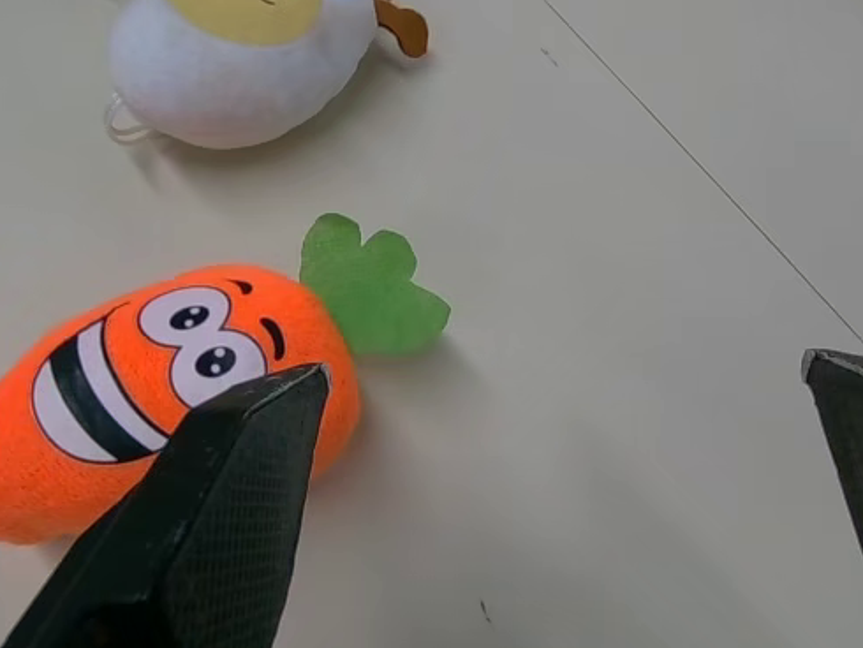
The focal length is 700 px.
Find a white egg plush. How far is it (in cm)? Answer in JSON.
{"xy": [236, 44], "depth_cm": 23.2}
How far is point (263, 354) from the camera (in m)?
0.176
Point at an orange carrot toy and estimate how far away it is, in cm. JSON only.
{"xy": [73, 427], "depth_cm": 16.0}
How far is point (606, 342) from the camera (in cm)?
26.8
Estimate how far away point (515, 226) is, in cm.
28.7
